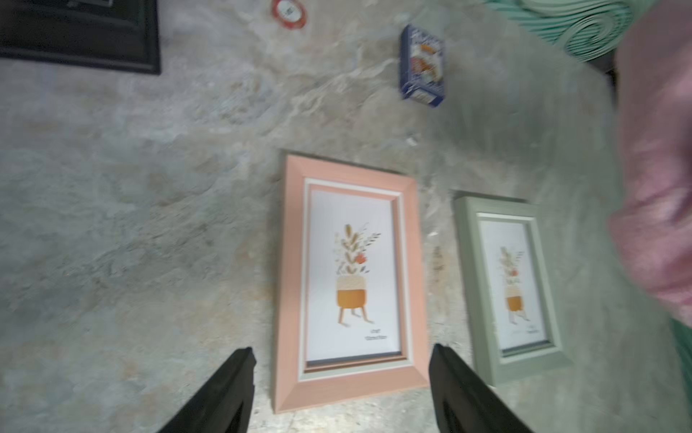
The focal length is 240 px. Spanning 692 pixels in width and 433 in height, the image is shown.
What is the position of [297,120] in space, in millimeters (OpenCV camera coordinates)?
(-47, -96, 255)

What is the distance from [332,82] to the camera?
282 millimetres

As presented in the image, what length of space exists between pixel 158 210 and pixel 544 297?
440 mm

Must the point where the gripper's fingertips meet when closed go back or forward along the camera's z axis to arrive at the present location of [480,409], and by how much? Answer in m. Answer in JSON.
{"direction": "back", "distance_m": 0.032}

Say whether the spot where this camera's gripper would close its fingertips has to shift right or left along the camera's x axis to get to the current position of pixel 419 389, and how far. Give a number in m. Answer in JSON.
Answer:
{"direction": "right", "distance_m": 0.078}

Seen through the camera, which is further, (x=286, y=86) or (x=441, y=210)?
(x=441, y=210)

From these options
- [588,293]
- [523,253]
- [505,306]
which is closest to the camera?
[505,306]

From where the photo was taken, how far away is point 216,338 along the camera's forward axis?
0.619 feet

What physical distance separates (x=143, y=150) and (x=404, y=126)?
0.272 meters

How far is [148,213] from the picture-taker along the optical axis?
0.626 ft

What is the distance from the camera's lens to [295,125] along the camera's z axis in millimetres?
254

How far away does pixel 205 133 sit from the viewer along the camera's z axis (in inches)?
8.65

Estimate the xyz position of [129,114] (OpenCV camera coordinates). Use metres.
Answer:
(-0.177, -0.081, 0.201)

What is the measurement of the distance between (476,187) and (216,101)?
0.324 metres

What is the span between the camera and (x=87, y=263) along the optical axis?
0.172 meters

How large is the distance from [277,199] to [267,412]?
164 millimetres

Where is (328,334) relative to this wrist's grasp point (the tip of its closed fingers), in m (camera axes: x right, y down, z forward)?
(-0.013, 0.047, 0.121)

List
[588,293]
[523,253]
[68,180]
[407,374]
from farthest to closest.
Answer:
[588,293]
[523,253]
[407,374]
[68,180]

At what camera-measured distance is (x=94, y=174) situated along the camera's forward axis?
0.184 metres

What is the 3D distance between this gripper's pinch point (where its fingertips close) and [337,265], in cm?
13.9

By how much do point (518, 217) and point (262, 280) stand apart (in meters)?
0.335

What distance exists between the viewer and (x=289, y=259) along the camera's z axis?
21.2cm

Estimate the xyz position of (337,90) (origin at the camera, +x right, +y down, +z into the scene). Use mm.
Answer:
(-5, -140, 283)

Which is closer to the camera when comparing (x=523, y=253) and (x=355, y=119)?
(x=355, y=119)

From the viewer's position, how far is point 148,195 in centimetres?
19.4

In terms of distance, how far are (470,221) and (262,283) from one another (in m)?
0.248

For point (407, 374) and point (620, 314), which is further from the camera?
point (620, 314)
